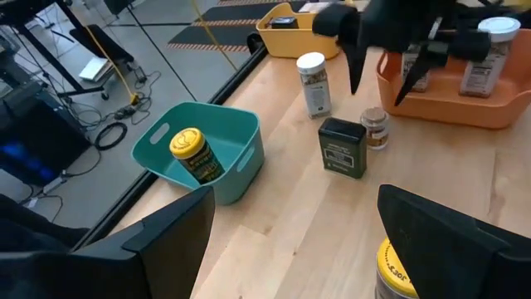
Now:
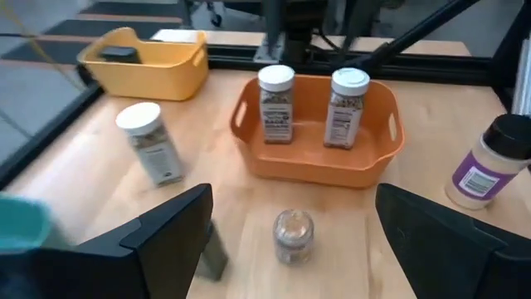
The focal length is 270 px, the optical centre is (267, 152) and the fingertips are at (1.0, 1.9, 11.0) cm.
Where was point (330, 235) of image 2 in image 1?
[456, 162]
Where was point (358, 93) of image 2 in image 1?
[504, 39]
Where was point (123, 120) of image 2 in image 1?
[301, 62]
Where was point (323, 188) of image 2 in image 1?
[456, 127]
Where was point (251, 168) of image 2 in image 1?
[389, 105]
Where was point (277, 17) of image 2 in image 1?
out of view
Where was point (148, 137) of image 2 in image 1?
[314, 76]
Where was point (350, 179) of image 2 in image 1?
[483, 119]
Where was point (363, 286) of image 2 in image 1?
[485, 198]
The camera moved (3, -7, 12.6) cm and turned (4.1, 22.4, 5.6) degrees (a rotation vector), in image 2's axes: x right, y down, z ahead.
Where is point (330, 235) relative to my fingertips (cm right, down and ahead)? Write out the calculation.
Match in image 1: (456, 162)
Lens distortion: small
With the camera's turn undone = (456, 162) rotated by (-4.1, -22.4, -5.6) degrees = (329, 168)
Parallax in y = 168 - 235 = -67 px
Pixels from centre = 168 - 152 = 16 px
Depth = (focal length * move down - pixels from centre * move ahead) / parallax = (270 * (-7) - 16 * 12.6) / (-67) = (-1890 - 201.6) / (-67) = -2091.6 / (-67) = 31.2 cm
Right of the camera = (x - centre x) * depth / focal length = (330 - 267) * 31.2 / 270 = 7.3 cm
Down from the camera = (y - centre y) * depth / focal length = (235 - 152) * 31.2 / 270 = 9.6 cm
From the fingertips = (right, down, depth) - fingertips = (7.3, 9.6, 31.2) - (1.0, 1.9, 11.0) = (6.3, 7.7, 20.2) cm
If I closed now, would that point be between the fingertips? no
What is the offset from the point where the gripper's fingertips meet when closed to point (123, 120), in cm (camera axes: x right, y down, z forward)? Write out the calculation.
Match in image 1: (301, 62)
Lens distortion: small
With the camera's turn undone = (301, 62) rotated by (-4.1, -22.4, -5.6) degrees = (186, 83)
Parallax in x = 186 - 123 = 63 px
Pixels from centre = 186 - 267 = -81 px
Depth = (focal length * move right - pixels from centre * move ahead) / parallax = (270 * 3 - (-81) * 12.6) / 63 = (810 - (-1020.6)) / 63 = 1830.6 / 63 = 29.1 cm
Right of the camera ≈ -15.8 cm
Down from the camera ≈ -3.4 cm
From the fingertips = (right, down, depth) - fingertips = (-15.8, -3.4, 29.1) - (1.0, 1.9, 11.0) = (-16.8, -5.3, 18.1) cm
If I closed now, would that point be between the fingertips? no
